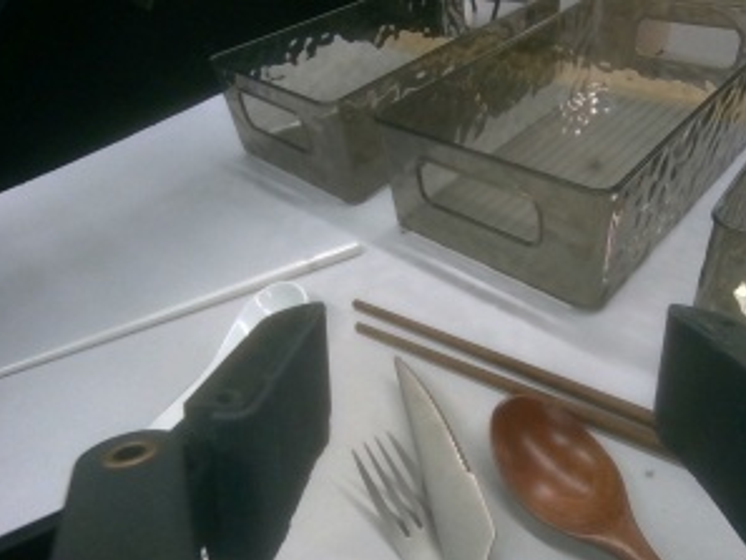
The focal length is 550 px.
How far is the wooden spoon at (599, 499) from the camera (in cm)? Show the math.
Actual span ≈ 3.2 cm
Edges: (565, 534), (622, 477)
Span in the image = √((622 − 565)² + (534 − 477)²) = 81 px
Distance from the camera = focal length × actual span / span in the image = 550 × 3.2 / 81 = 21.7 cm
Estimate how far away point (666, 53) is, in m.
0.435
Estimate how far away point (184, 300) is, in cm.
33.6
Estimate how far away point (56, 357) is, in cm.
31.3
